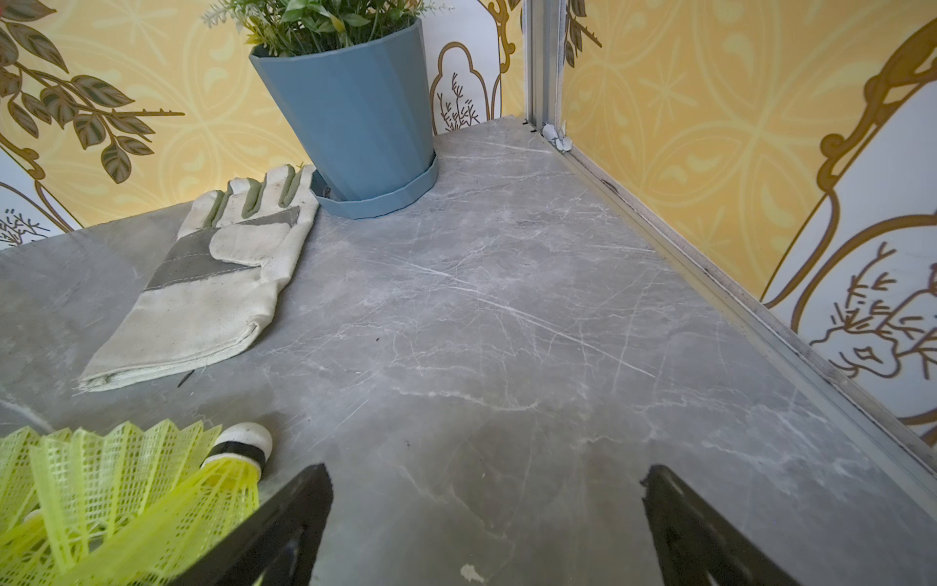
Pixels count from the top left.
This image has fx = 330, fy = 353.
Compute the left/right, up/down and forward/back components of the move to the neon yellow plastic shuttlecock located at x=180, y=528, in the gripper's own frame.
11.1cm to the left, then 3.8cm down, then 1.0cm forward.
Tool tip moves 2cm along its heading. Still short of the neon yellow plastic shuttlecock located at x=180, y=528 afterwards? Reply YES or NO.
NO.
